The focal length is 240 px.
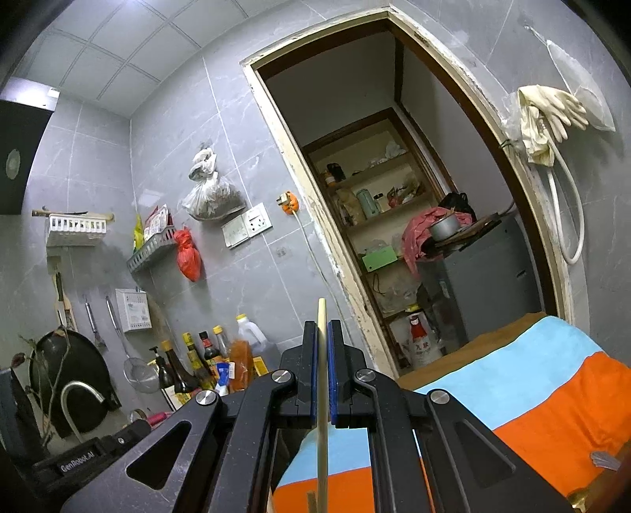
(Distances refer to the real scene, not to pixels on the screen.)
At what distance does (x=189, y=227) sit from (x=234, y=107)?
19.79 inches

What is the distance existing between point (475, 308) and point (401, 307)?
97.0 cm

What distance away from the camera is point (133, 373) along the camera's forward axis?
60.8 centimetres

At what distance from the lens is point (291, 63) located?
835mm

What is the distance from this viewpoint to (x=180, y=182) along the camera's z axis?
2.703ft

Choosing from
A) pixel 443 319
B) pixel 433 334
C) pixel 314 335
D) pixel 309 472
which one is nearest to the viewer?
pixel 314 335

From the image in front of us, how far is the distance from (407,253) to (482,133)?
1.157 meters

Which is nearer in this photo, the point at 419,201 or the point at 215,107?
the point at 215,107

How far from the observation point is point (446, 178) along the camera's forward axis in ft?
5.133

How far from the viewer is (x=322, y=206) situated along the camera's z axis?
721 millimetres

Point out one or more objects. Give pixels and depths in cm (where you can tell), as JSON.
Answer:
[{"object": "wooden chopstick", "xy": [322, 414]}, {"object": "doorway", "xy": [398, 221], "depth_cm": 193.0}]

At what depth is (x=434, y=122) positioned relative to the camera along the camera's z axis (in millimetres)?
1283

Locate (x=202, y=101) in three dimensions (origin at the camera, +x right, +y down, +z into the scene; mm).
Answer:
(-506, -725, 796)

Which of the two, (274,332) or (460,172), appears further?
(460,172)

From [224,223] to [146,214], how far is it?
1.585ft

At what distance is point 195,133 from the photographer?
2.625ft

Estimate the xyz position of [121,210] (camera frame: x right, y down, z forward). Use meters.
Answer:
(-0.891, -0.251, 0.815)

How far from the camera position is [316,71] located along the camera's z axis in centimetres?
128.6
